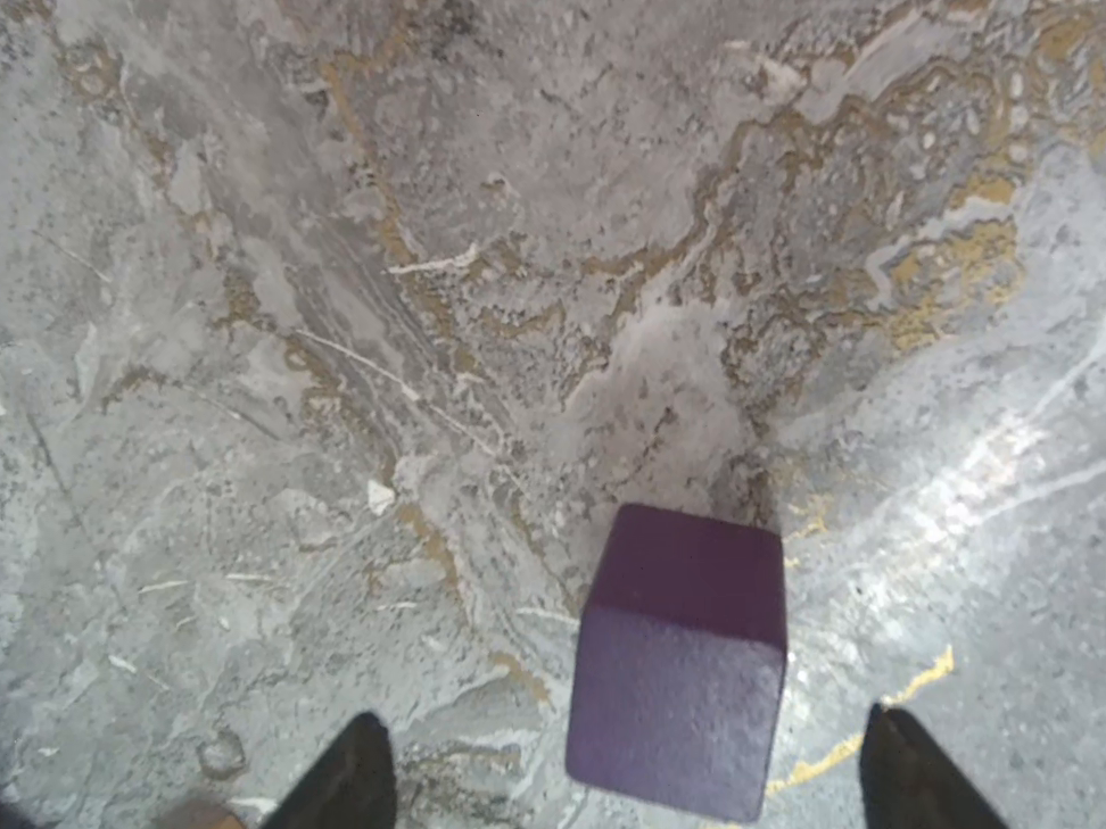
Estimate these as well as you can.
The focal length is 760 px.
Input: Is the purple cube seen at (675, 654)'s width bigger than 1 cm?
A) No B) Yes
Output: B)
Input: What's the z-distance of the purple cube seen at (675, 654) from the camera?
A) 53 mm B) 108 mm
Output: B)
